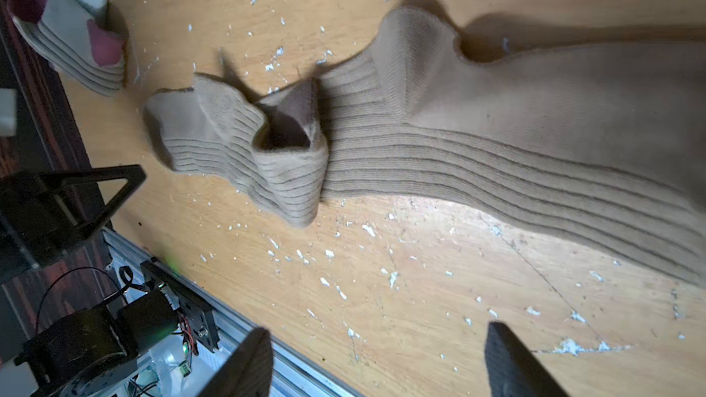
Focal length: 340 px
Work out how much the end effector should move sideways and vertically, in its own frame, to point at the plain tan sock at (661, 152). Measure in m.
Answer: right: 0.100 m, up: 0.036 m
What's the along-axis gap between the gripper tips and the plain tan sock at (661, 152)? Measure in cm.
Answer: 4.2 cm
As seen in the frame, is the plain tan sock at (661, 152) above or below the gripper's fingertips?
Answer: above
